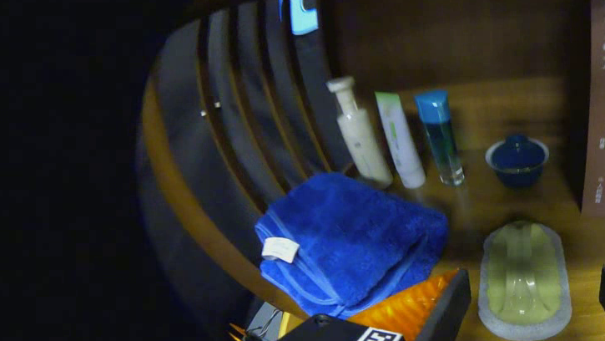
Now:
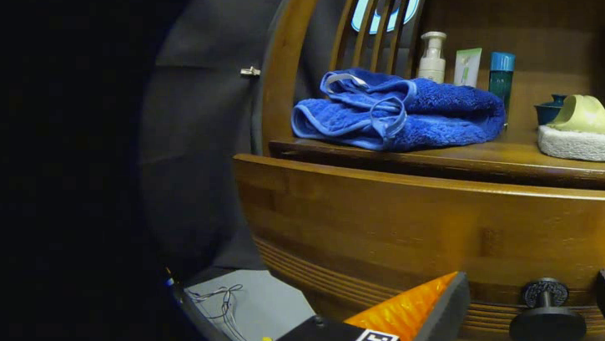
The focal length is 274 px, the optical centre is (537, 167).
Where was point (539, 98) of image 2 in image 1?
[495, 118]
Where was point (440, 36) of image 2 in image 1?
[348, 85]
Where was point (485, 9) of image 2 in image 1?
[401, 4]
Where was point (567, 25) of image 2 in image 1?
[522, 6]
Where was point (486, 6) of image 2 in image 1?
out of view
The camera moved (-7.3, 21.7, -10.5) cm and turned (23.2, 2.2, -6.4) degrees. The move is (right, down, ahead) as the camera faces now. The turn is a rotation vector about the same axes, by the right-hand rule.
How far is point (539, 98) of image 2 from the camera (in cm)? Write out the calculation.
In image 1: (495, 118)
Lens distortion: too large to triangulate
Estimated depth ~ 50.1 cm
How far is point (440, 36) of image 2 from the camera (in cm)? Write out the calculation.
In image 1: (348, 85)
Lens distortion: too large to triangulate
Estimated depth ~ 37.6 cm
